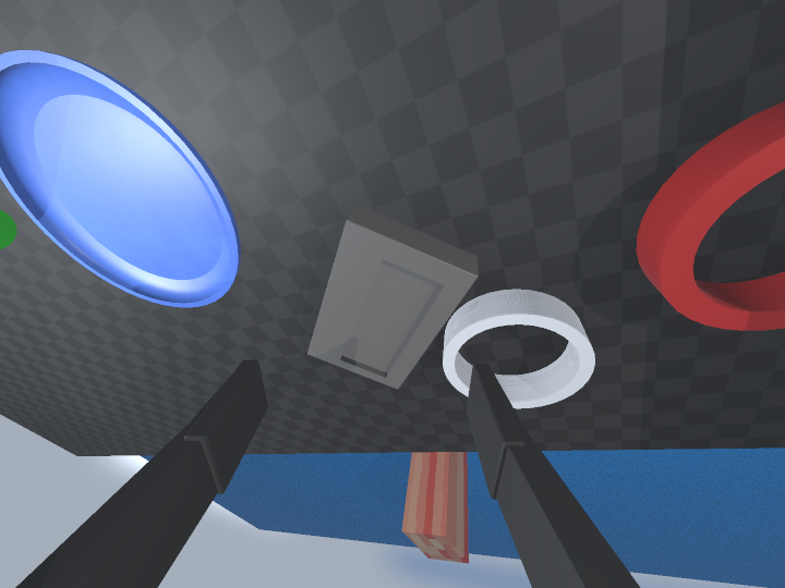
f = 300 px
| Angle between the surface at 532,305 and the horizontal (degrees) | 90 deg |
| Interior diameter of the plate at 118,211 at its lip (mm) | 148 millimeters |
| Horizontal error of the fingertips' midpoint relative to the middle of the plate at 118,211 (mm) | 182 millimeters |
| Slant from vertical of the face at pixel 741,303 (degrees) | 0 deg |
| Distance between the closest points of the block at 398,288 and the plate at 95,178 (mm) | 61 millimeters |
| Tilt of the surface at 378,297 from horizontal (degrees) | 0 deg |
